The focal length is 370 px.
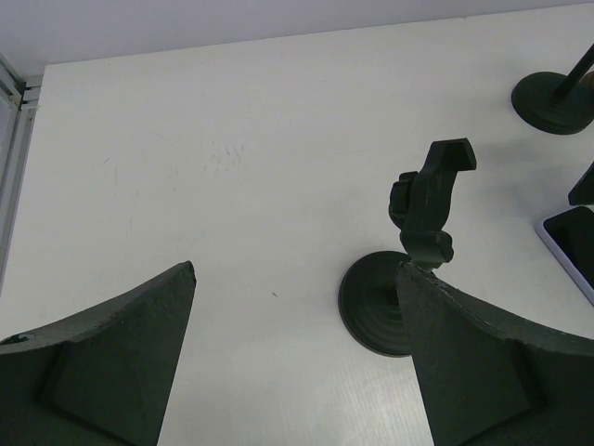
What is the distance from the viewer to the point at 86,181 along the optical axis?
454 millimetres

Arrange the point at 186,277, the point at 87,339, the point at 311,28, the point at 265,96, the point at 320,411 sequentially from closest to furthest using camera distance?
the point at 87,339 < the point at 186,277 < the point at 320,411 < the point at 265,96 < the point at 311,28

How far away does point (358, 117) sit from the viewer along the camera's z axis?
0.506 m

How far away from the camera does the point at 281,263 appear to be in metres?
0.404

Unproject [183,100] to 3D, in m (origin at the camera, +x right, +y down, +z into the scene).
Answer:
(-0.166, -0.183, 0.519)

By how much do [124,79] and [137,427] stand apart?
1.862ft

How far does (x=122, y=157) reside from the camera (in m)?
0.472

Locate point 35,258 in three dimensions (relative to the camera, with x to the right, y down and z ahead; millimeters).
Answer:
(-296, 33, 405)

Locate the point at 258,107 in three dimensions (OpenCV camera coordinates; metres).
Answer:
(-0.057, -0.172, 0.514)

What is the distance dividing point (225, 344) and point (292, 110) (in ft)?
1.064

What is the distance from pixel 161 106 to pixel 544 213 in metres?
0.522

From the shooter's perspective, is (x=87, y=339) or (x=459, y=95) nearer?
(x=87, y=339)

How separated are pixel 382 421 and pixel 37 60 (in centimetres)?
67.8

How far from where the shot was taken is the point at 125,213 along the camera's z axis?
1.418 feet

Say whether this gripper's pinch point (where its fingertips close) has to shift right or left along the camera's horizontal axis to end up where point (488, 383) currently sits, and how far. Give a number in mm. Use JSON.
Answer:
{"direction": "right", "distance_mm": 42}

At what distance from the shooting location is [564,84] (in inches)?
19.58

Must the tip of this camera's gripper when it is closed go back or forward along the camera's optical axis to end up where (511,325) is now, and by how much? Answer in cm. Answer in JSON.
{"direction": "back", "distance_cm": 6.8}

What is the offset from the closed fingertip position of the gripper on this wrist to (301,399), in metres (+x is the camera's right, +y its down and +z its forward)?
(0.004, 0.142, 0.191)

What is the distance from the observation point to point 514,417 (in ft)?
0.225

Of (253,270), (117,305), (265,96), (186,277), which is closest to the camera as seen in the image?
(117,305)

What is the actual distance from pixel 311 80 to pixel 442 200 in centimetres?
38.2

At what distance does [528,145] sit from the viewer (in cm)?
48.8

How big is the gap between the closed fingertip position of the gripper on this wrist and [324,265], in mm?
256

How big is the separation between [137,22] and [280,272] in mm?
431

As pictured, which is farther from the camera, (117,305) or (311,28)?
(311,28)

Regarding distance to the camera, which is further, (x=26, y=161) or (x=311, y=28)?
(x=311, y=28)

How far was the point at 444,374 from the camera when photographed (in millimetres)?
100
